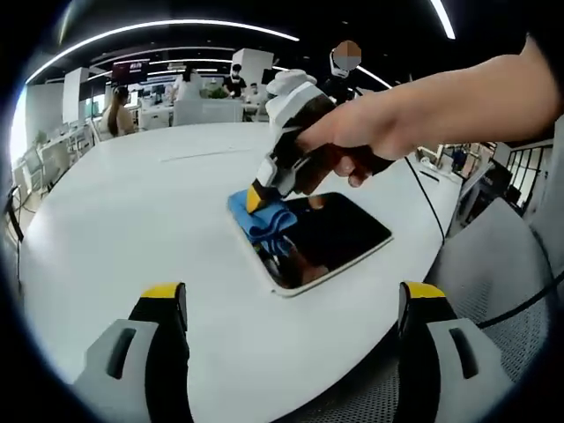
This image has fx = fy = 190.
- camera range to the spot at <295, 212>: 0.35 metres
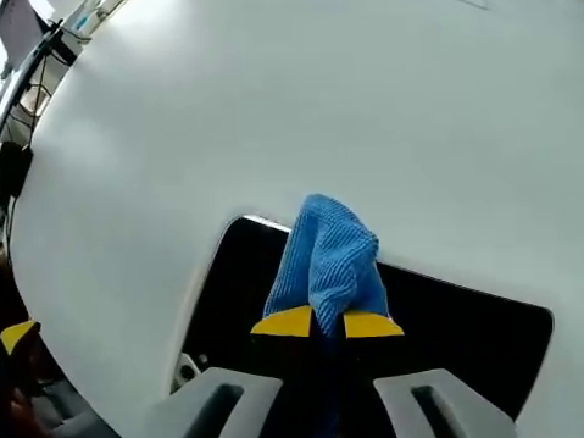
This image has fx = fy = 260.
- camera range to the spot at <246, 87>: 0.19 metres
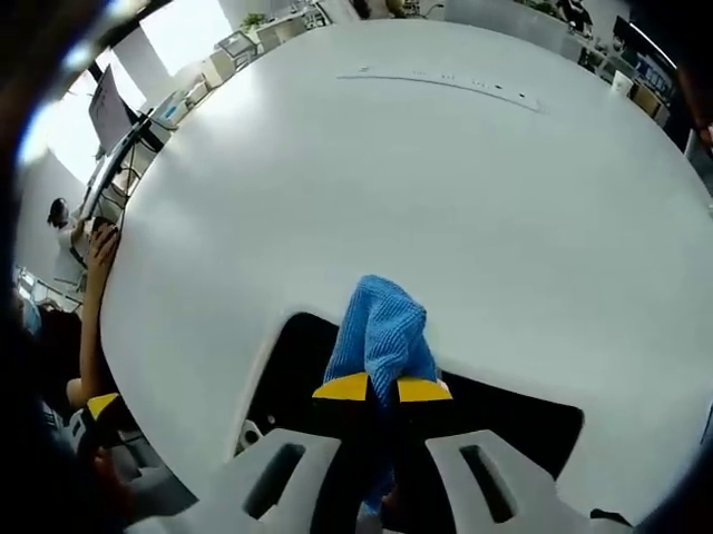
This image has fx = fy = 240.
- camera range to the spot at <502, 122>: 0.20 metres
